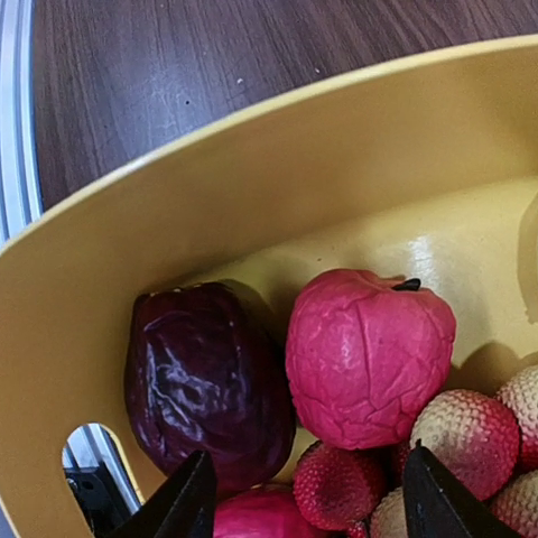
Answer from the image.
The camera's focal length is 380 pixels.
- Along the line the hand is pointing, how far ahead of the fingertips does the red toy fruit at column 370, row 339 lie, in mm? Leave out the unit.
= 32
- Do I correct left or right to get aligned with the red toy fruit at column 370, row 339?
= right
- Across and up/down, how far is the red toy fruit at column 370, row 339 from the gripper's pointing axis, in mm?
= right by 19, up by 22
